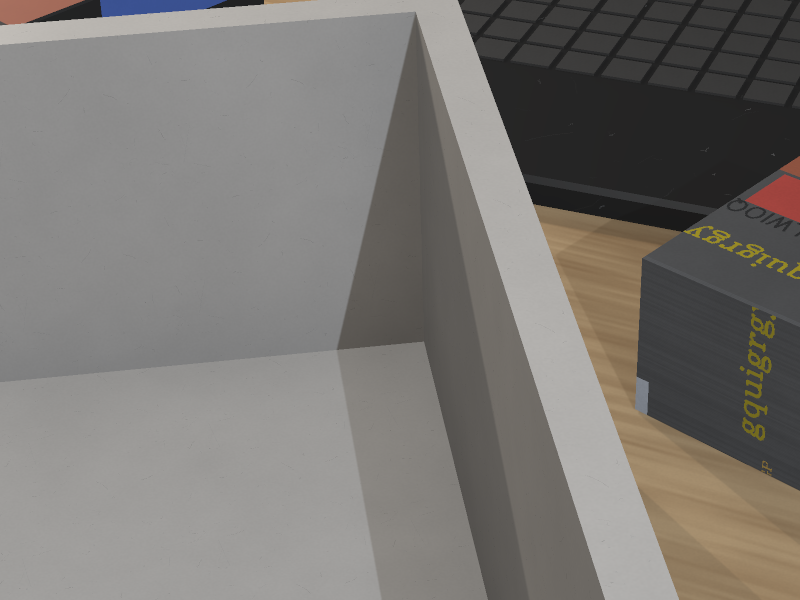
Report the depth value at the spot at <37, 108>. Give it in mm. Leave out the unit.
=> 575
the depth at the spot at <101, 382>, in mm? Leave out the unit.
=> 624
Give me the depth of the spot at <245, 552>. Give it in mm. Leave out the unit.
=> 552
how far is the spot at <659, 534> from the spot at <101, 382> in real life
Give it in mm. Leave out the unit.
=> 185
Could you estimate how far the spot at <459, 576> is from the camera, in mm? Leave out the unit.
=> 541
